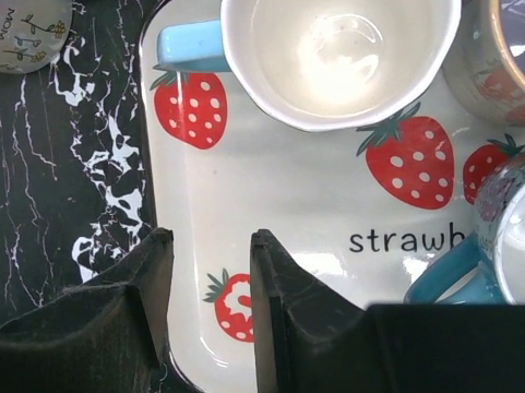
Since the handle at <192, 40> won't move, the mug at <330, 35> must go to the left in the image to meet it.
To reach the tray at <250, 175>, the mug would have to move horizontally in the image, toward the left.
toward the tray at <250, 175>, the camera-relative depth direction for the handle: farther
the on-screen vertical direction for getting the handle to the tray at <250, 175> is down
